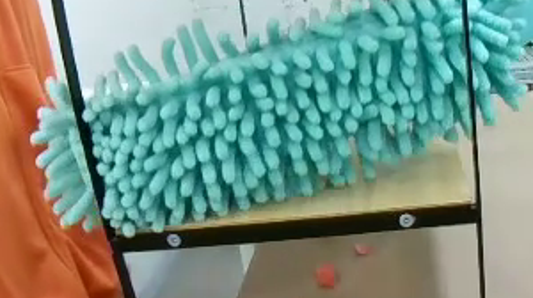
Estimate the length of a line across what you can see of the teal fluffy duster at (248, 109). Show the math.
Actual size: about 23.9 cm
Opposite edges: (94, 154), (517, 32)
Size in pixels = sqrt((517 - 94)^2 + (154 - 32)^2) = 440 px
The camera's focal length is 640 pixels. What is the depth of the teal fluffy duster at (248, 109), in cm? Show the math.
Depth = focal length * actual size / size in pixels = 640 * 23.9 / 440 = 34.8 cm
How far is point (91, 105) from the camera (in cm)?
32.3
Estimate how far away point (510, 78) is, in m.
0.345
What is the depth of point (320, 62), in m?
0.322
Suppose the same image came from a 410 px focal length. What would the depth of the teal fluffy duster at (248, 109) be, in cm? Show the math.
Depth = focal length * actual size / size in pixels = 410 * 23.9 / 440 = 22.3 cm
